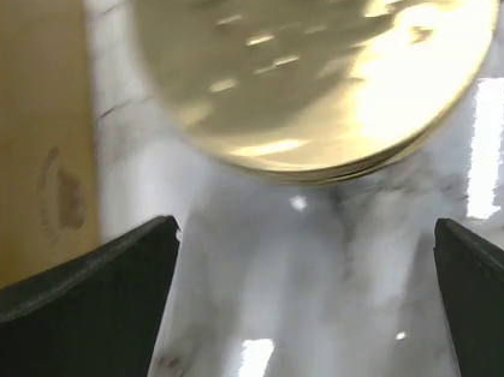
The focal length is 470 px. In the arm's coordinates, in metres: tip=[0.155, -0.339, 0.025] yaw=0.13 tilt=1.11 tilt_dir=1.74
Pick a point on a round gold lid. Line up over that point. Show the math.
Round gold lid: at (315, 12)
Going straight down, the gripper lands at: (305, 234)
Gap right in the picture ≈ 0.012 m
Gap up in the picture ≈ 0.043 m
Picture right, in the arm's axes = (cos(yaw), sin(yaw)) = (cos(0.13), sin(0.13)) = (0.992, 0.130)
Picture up, in the arm's axes = (-sin(yaw), cos(yaw)) = (-0.130, 0.992)
Move = gap right * picture right + gap up * picture up = 0.012 * (0.992, 0.130) + 0.043 * (-0.130, 0.992) = (0.006, 0.044) m
Goal = tip + move = (0.155, -0.339) + (0.006, 0.044) = (0.161, -0.295) m
Distance to move = sqrt(0.006^2 + 0.044^2) = 0.044 m
Lined up to begin with (within 0.02 m)? 0.044 >= 0.02, so no
